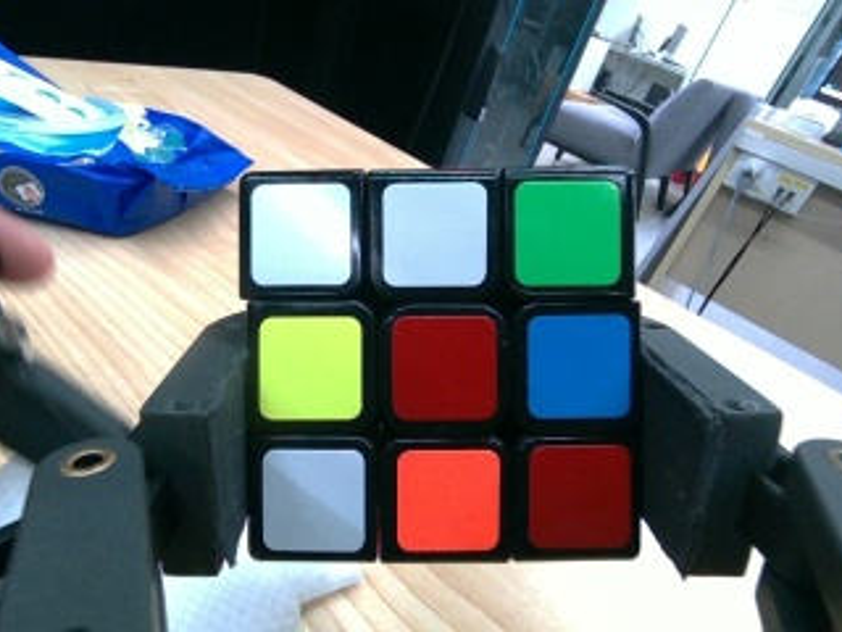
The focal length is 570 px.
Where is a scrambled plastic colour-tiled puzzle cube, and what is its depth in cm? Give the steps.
Pixel: (438, 283)
Edges: (249, 367), (636, 363)
Span in pixels = √((636 - 249)² + (367 - 363)²) = 387 px
Physical span ≈ 5.6 cm
Depth = focal length × physical span / span in pixels = 570 × 5.6 / 387 = 8.2 cm
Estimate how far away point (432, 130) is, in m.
1.48
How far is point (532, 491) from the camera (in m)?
0.08
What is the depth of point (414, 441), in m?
0.08
